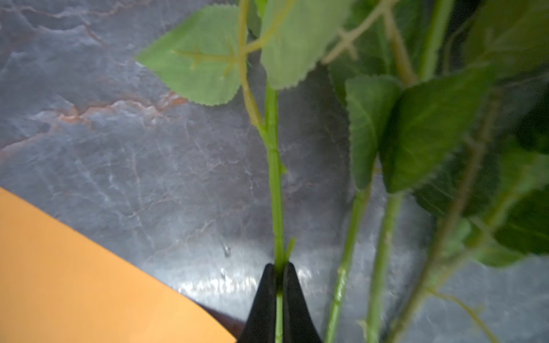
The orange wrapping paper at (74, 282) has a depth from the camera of 100 mm.
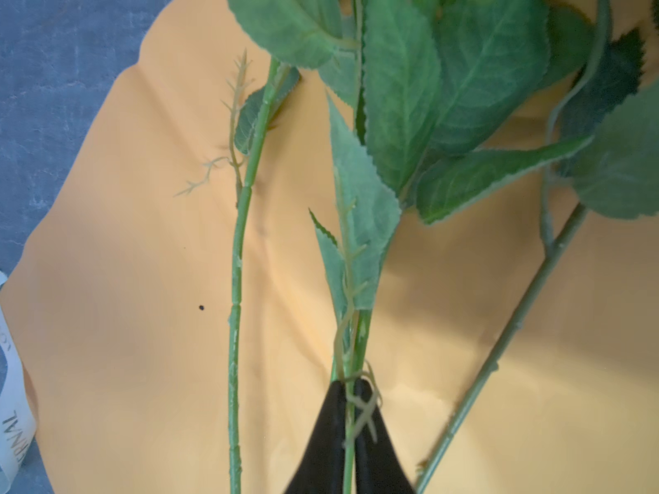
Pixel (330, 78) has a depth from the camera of 95 mm.
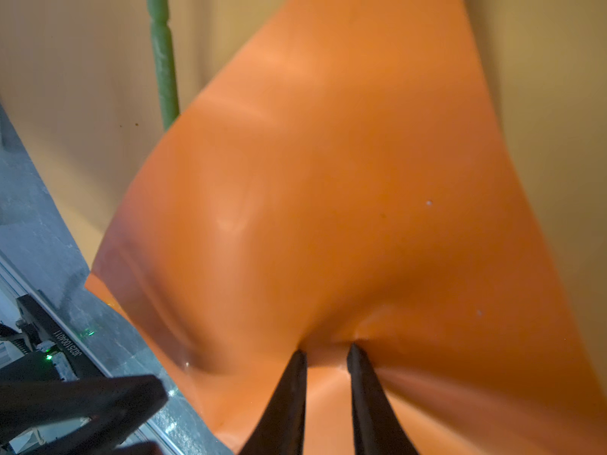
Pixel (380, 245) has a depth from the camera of 72 mm.
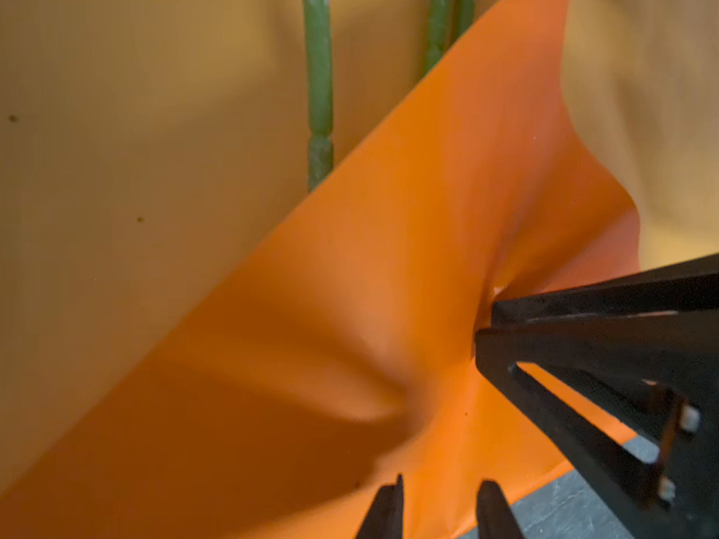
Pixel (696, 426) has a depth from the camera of 72 mm.
